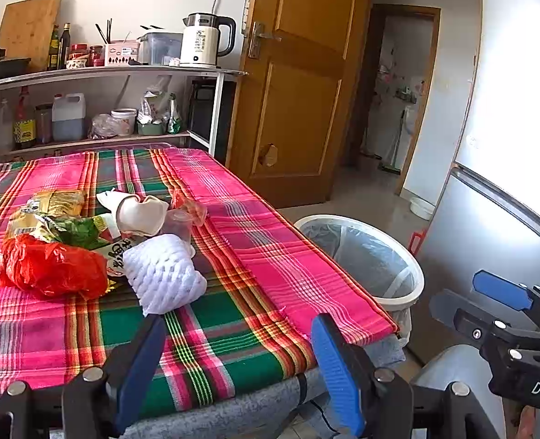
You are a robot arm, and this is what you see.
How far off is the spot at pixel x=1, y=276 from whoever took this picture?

14.9 cm.

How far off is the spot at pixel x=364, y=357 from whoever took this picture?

8.4 cm.

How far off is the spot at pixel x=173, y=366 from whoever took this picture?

15.7 cm.

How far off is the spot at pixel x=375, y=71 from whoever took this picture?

271.4 cm.

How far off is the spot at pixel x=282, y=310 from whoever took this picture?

22.9 cm.

